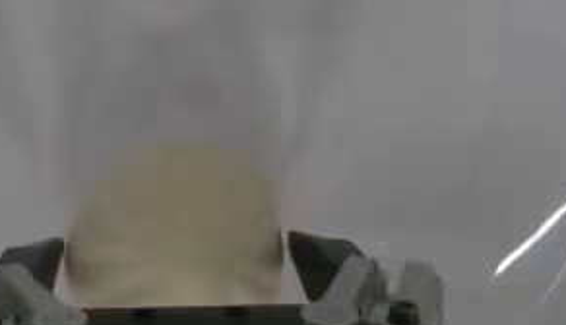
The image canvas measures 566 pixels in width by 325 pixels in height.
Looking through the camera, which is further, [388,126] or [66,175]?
[388,126]

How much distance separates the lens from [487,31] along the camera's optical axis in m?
0.269

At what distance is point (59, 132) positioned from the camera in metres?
0.232

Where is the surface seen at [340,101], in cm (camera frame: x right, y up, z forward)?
(2.1, 2.4, 25.9)

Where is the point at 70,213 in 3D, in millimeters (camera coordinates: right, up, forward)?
(-80, -20, 235)

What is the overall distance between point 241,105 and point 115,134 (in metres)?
0.050

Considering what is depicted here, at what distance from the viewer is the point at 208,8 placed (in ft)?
0.797

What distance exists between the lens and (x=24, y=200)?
0.230 meters

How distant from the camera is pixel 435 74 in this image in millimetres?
267

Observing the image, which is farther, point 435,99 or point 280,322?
point 435,99

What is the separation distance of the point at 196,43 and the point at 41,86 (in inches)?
2.43

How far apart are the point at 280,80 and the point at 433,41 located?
6.3 cm

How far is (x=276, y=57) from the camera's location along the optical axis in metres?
0.251

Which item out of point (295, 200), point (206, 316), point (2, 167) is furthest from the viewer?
point (295, 200)

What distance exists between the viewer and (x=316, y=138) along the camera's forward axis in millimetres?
258

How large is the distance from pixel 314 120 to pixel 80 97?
0.301 ft

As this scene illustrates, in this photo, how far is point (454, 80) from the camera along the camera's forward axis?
0.880ft

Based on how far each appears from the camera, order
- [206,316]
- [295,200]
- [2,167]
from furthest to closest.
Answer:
[295,200] → [2,167] → [206,316]

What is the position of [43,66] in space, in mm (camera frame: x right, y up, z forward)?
(-90, 36, 228)

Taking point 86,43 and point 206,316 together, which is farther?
point 86,43

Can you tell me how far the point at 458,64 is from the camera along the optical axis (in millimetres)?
268
